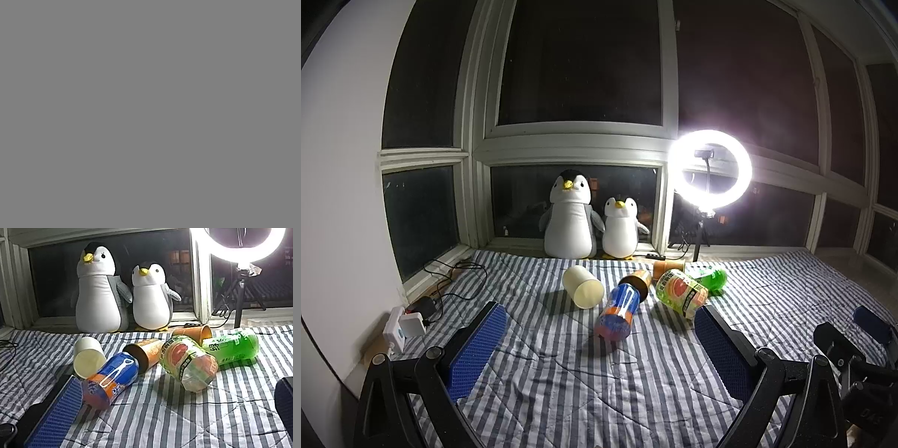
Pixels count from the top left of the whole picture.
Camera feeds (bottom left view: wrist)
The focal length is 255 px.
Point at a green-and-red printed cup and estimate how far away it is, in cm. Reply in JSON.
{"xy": [188, 361], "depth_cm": 44.3}
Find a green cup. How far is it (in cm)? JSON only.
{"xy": [234, 348], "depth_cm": 53.2}
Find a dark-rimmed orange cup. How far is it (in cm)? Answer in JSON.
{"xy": [145, 349], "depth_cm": 52.0}
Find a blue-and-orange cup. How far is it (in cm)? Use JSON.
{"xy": [110, 380], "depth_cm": 42.7}
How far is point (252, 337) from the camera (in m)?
0.54
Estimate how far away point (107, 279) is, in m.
0.75
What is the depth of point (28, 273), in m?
0.89
